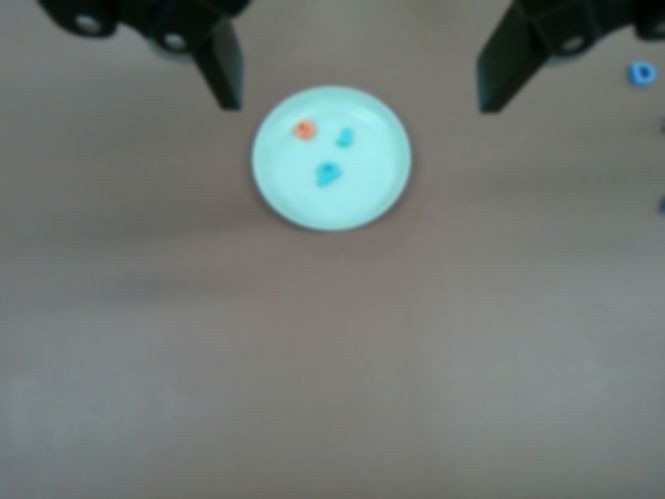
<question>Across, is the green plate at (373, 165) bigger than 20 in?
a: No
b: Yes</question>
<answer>a</answer>
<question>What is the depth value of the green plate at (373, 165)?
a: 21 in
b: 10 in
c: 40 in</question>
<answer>a</answer>
